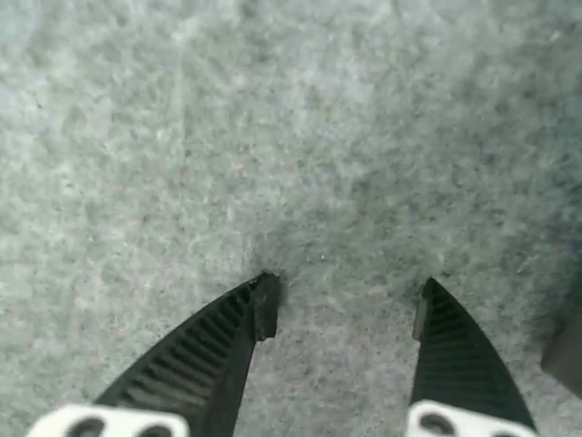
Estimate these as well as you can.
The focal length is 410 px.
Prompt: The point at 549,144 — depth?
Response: 10.7 centimetres.

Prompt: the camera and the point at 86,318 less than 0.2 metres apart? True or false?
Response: True.

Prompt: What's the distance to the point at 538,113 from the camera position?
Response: 10.4 centimetres.

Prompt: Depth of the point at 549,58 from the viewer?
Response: 9.9 centimetres.

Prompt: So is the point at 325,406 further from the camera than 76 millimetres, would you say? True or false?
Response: True.

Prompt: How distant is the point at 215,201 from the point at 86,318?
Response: 5.8 centimetres.

